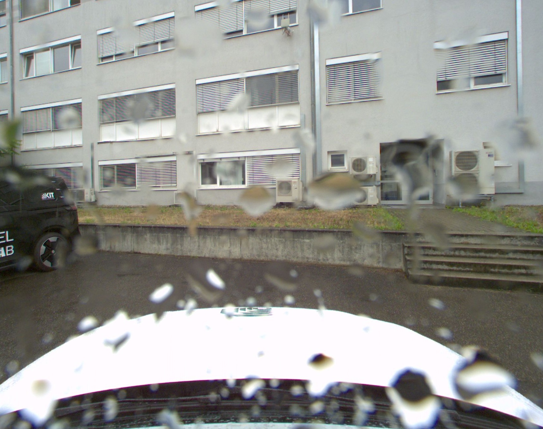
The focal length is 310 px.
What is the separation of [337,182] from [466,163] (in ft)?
12.4

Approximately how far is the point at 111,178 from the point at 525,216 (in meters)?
14.5

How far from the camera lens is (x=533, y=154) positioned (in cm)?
993

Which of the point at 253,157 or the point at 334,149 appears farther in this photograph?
the point at 253,157

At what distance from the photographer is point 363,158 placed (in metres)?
10.6

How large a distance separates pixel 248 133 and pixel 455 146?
6.96 m

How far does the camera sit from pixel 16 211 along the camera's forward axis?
5.02m

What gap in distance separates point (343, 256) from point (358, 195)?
5.12m

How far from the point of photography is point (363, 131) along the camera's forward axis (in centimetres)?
1100

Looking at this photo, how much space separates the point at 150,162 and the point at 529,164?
13390 mm

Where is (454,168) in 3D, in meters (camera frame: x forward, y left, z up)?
(9.91, -5.44, 1.40)

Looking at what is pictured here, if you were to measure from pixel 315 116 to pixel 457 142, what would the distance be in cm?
455

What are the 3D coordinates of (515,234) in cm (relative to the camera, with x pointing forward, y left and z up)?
(542, -384, -29)

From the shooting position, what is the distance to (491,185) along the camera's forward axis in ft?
32.0

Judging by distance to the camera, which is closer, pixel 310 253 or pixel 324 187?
pixel 310 253

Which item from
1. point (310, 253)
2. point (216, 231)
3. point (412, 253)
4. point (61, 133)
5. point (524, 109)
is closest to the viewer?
point (412, 253)

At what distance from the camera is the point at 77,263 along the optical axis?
6.29 m

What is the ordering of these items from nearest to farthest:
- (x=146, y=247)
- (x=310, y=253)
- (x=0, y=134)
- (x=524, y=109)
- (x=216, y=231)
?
1. (x=310, y=253)
2. (x=216, y=231)
3. (x=146, y=247)
4. (x=524, y=109)
5. (x=0, y=134)

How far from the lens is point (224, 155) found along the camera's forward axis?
12.3 m

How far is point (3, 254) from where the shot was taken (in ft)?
16.0

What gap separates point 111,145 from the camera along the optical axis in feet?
44.7

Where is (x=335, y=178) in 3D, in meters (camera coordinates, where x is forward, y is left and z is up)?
(11.34, -2.20, 1.28)

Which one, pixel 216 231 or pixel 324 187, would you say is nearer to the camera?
pixel 216 231
